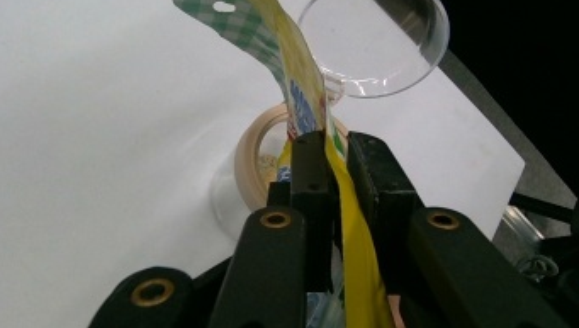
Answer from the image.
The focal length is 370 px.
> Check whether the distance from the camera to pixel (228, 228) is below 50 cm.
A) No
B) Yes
B) Yes
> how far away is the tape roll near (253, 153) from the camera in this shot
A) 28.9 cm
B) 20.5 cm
B) 20.5 cm
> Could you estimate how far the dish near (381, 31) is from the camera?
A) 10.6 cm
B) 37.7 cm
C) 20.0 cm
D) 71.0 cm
C) 20.0 cm
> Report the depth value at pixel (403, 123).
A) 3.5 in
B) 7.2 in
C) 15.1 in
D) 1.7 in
C) 15.1 in
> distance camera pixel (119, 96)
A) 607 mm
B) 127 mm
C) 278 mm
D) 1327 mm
C) 278 mm
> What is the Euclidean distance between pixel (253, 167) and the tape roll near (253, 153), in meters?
0.008 m
